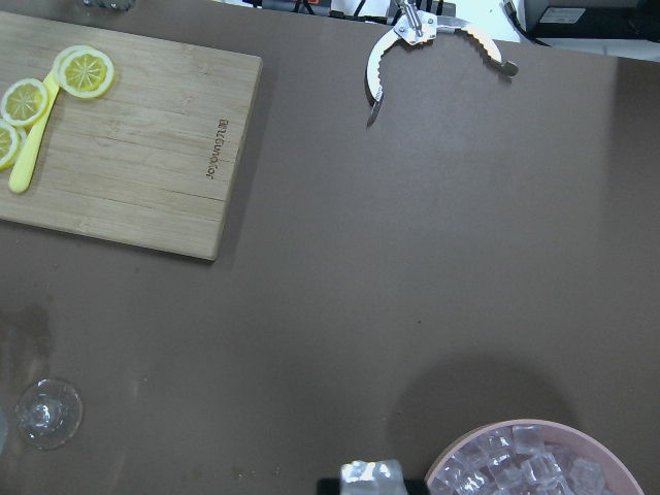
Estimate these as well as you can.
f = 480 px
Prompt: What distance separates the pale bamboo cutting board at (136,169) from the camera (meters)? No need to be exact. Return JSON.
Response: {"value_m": 0.52}

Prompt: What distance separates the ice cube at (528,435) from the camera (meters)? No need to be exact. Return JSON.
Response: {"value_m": 0.41}

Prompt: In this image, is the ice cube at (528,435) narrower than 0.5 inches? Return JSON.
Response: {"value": false}

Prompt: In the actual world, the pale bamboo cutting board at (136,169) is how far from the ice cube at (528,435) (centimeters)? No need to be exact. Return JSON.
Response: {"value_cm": 47}

